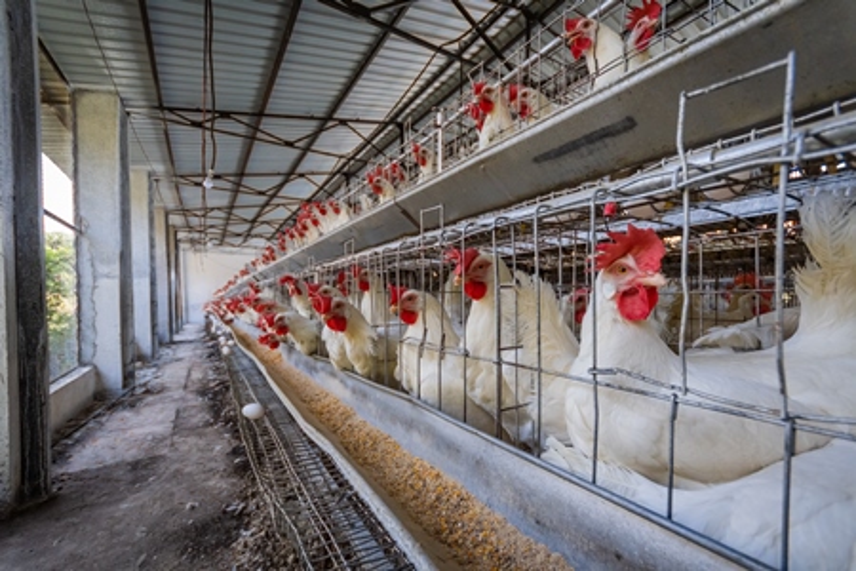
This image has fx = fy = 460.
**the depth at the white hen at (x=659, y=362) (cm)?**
around 42.4 centimetres

